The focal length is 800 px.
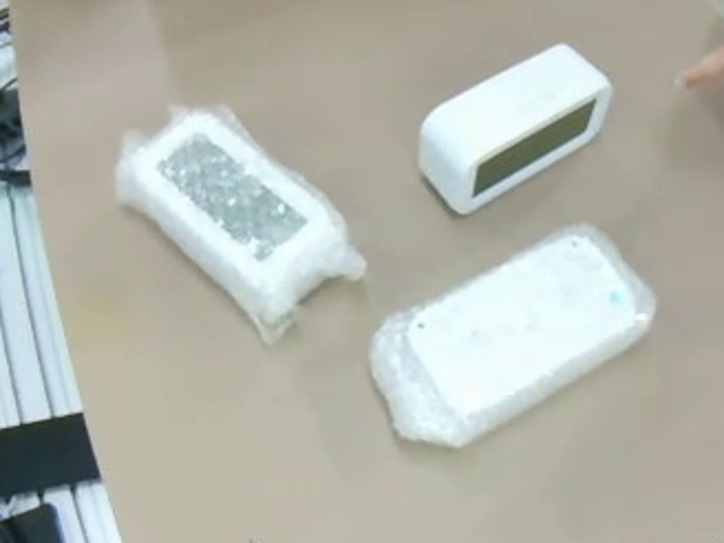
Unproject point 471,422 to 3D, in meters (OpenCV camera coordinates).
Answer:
(0.064, 0.089, 0.467)

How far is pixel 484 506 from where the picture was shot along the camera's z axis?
0.460 m

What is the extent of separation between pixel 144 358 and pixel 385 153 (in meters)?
0.229

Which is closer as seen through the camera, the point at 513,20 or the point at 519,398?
the point at 519,398

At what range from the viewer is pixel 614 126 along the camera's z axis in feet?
1.917

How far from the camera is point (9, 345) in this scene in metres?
0.679

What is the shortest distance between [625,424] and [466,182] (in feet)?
0.615

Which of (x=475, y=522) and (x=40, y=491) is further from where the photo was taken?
(x=40, y=491)

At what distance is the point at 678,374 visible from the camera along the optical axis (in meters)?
0.482

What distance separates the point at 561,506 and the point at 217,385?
0.234 m

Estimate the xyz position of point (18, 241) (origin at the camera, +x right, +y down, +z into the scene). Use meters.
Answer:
(-0.331, -0.034, 0.732)

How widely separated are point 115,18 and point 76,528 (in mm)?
458

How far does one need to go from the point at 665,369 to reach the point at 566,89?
0.641ft

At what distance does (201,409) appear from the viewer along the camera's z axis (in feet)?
1.689

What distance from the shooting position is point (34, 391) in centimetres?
65.8

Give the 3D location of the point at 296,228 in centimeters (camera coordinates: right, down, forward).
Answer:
(-4.2, -2.8, 51.0)

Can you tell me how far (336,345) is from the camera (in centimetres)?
52.4

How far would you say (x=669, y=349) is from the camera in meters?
0.492

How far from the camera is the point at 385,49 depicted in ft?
2.126

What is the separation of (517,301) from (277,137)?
0.794 feet

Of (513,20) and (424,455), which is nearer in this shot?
(424,455)
